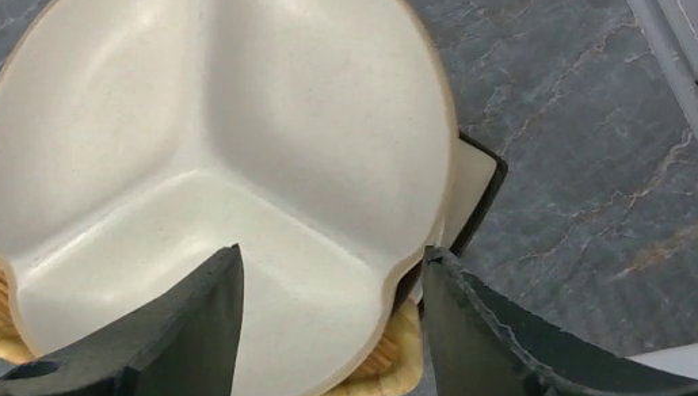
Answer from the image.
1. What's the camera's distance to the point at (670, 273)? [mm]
304 mm.
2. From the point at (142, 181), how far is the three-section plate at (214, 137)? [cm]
Looks like 3.7 cm.
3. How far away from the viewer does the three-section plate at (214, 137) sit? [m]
Depth: 0.244 m.
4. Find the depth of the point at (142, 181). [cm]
The camera is 24.8 cm from the point at (142, 181).
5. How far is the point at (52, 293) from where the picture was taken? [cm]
The point at (52, 293) sits about 24.3 cm away.
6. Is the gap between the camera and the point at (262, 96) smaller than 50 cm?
yes
